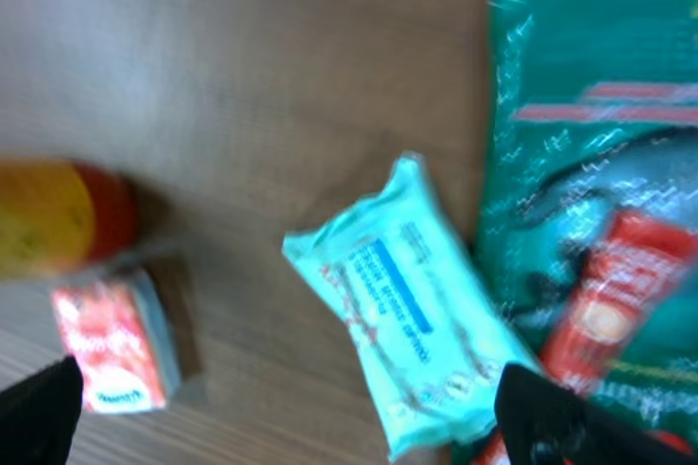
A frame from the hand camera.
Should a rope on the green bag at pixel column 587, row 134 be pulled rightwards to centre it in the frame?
no
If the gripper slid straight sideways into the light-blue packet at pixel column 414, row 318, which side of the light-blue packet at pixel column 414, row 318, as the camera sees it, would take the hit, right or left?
left
